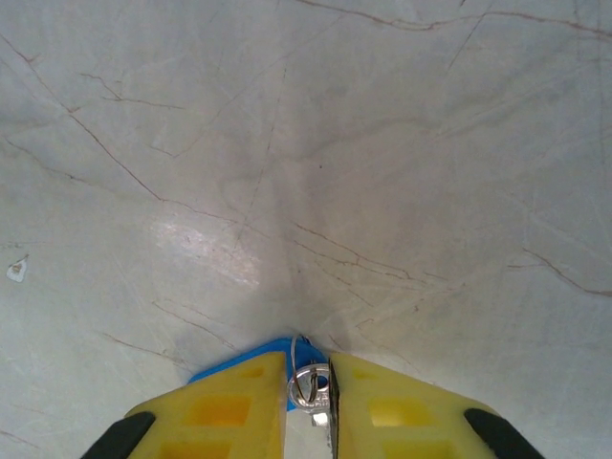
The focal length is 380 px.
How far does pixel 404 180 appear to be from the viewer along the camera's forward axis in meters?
0.086

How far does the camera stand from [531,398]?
9.7 cm

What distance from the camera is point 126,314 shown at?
0.110 meters

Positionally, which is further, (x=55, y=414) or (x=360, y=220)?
(x=55, y=414)

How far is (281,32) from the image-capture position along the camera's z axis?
3.16 inches

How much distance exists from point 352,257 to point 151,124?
0.059 metres

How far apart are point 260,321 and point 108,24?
82 mm

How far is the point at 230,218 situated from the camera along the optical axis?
9.6cm

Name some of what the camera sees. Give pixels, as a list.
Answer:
- blue key (239, 361)

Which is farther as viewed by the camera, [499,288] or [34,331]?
[34,331]

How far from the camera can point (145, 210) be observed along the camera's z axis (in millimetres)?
99

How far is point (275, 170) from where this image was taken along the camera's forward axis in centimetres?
9.0

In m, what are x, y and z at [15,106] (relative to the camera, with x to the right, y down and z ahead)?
(-0.074, -0.032, 0.096)

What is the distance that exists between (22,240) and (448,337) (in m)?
0.122

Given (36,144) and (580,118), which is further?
(36,144)

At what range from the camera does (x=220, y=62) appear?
0.276 feet

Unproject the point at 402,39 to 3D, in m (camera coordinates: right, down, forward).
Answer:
(0.021, -0.039, 0.077)

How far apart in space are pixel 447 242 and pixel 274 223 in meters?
0.042
